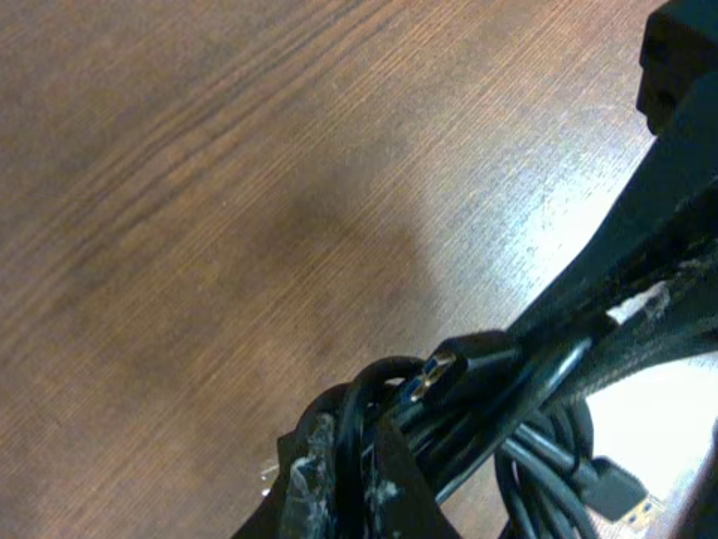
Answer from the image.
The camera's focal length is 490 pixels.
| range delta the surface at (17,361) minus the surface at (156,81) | -0.04 m |
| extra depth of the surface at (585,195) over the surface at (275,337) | 0.06 m |
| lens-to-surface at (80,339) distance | 0.21 m |
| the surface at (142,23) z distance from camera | 0.25 m |
